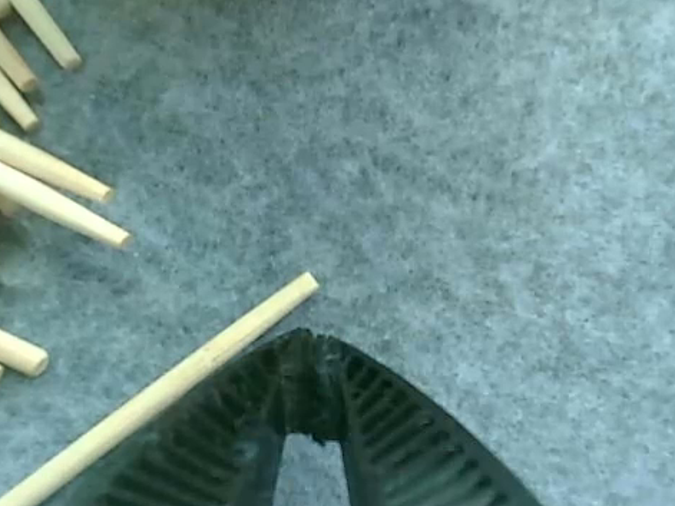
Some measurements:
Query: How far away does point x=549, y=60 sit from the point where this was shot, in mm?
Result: About 149 millimeters from the camera.
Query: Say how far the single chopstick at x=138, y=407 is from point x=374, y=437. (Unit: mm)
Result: They're about 59 millimeters apart.
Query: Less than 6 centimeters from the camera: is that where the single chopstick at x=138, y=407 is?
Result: no
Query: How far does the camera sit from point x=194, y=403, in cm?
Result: About 10.4 centimeters from the camera.
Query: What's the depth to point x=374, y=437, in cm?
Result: 9.7 centimeters.
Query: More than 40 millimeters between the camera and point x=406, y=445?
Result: yes
